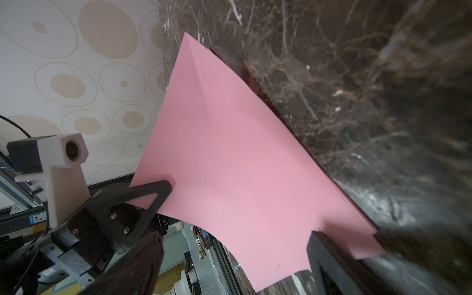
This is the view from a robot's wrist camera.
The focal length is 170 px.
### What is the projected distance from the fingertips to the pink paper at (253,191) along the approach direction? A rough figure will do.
5 cm

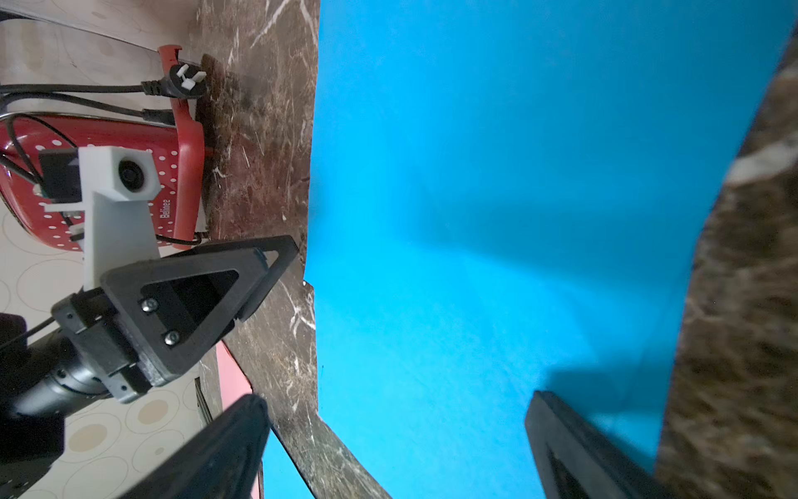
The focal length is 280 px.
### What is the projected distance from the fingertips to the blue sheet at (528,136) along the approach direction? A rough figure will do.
4 cm

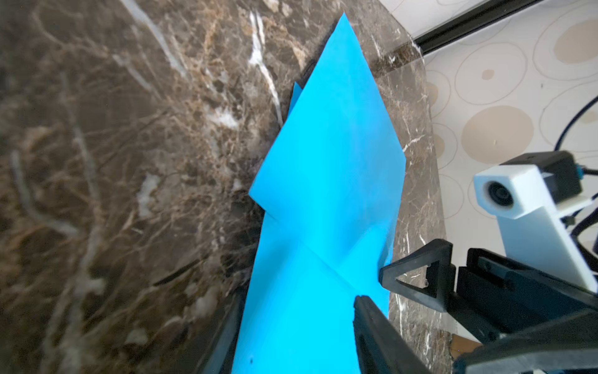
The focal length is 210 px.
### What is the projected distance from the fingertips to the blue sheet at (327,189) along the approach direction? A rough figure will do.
8 cm

